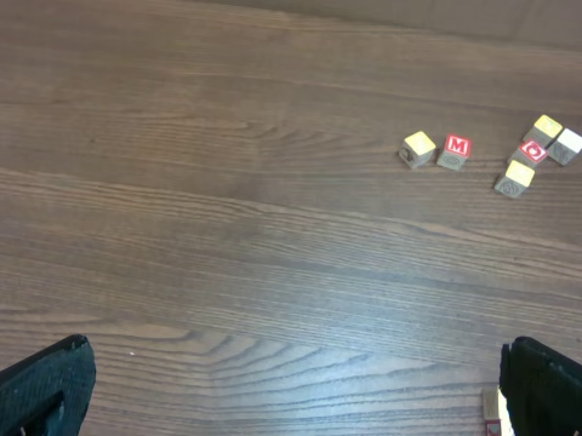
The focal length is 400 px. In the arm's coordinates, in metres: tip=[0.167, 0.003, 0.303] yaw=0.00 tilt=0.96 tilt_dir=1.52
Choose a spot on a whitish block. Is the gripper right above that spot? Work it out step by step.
Whitish block: at (417, 149)
Going straight down, the gripper lands at: (265, 412)
Error right in the image ~ 0.176 m
Error up in the image ~ 0.297 m
Image right, in the arm's axes = (cos(yaw), sin(yaw)) = (cos(0.00), sin(0.00)) = (1.000, 0.000)
Image up, in the arm's axes = (-sin(yaw), cos(yaw)) = (0.000, 1.000)
Move = error right * image right + error up * image up = 0.176 * (1.000, 0.000) + 0.297 * (0.000, 1.000) = (0.176, 0.297) m
Target = tip + move = (0.167, 0.003) + (0.176, 0.297) = (0.343, 0.300) m
Distance to move = sqrt(0.176**2 + 0.297**2) = 0.345 m
Lined up (within 0.02 m)? 0.345 >= 0.02, so no
